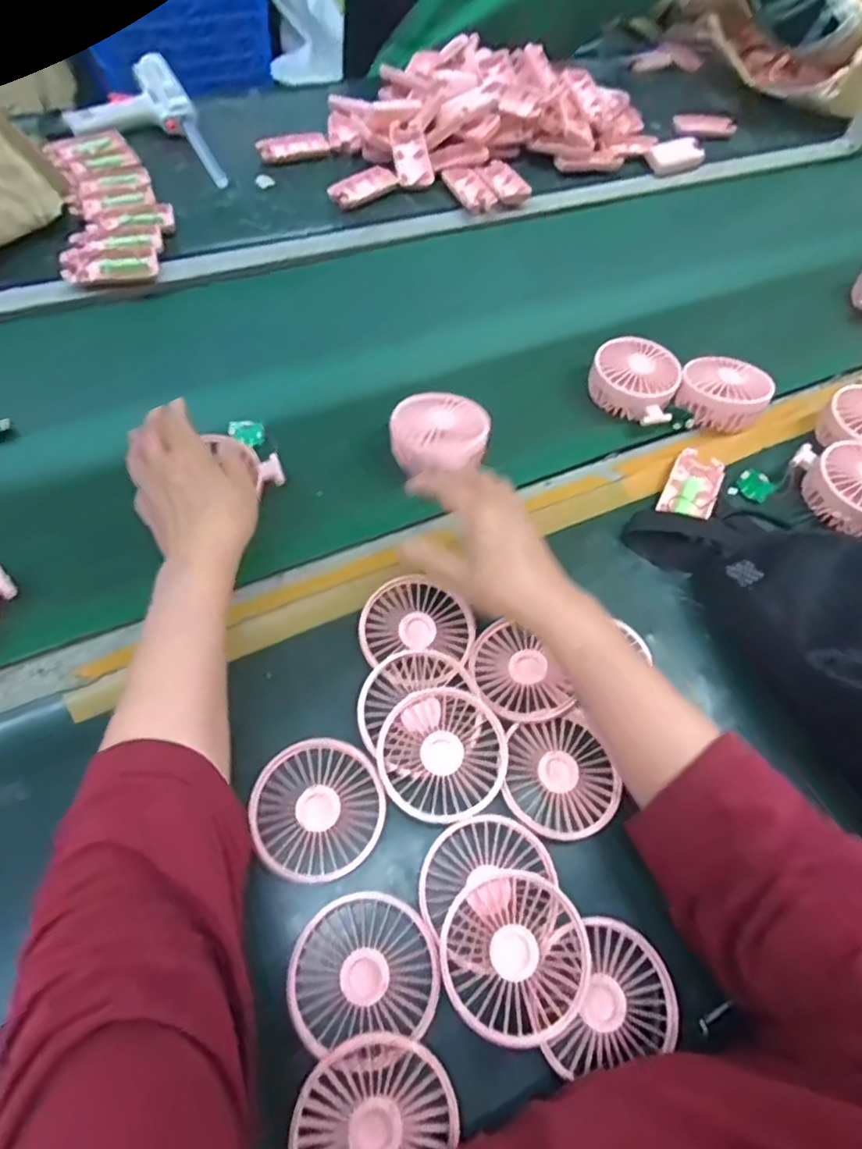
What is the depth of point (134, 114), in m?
0.81
